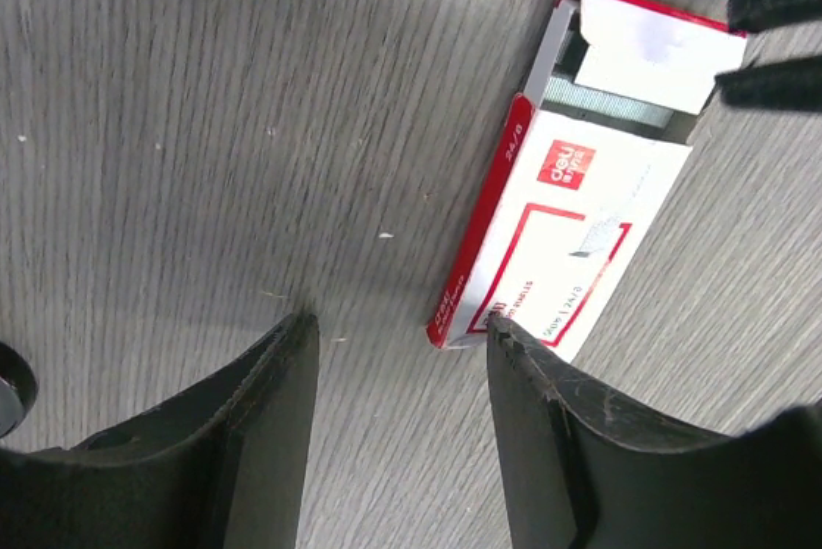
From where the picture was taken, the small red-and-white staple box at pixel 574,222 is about 131mm away.
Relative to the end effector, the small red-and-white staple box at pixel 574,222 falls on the right.
